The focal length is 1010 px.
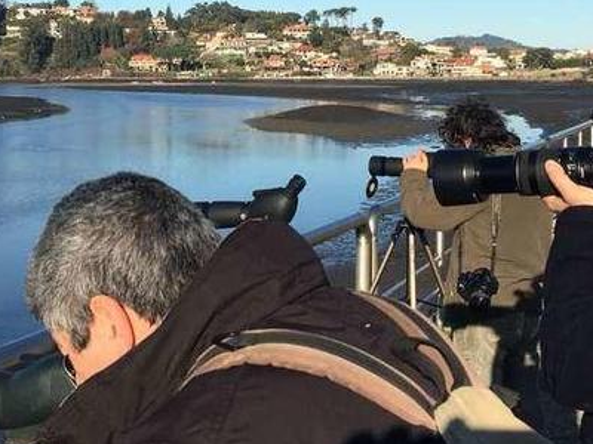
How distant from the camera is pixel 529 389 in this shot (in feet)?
13.9

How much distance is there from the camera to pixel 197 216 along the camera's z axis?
55.6 inches

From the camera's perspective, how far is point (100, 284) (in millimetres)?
1338

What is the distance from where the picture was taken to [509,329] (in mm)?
3757

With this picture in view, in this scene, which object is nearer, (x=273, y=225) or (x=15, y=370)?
(x=273, y=225)

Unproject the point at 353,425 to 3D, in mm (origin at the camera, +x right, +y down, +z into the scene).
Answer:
(61, 218, 1081)

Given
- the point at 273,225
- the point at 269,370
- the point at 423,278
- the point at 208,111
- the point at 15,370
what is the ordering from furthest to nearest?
the point at 208,111
the point at 423,278
the point at 15,370
the point at 273,225
the point at 269,370

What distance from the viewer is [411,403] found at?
1.13 m

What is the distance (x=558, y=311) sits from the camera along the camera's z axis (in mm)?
1597

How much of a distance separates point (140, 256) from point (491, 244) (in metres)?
2.62

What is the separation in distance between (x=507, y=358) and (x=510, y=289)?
28 cm

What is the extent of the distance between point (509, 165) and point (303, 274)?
3.32ft

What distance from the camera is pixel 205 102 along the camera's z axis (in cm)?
6171

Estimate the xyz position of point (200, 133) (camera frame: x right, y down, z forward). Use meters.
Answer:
(-3.22, -2.96, 33.93)

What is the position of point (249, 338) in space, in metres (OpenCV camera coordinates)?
(-0.05, 0.13, 1.13)

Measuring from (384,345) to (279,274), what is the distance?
6.0 inches

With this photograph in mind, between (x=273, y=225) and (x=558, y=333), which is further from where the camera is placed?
(x=558, y=333)

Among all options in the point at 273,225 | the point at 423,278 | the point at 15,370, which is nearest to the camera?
the point at 273,225

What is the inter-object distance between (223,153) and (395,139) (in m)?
6.21

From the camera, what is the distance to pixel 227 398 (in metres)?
1.07

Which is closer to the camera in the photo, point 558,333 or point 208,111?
point 558,333

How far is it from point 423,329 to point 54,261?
50 cm

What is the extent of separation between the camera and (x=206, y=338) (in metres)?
1.18
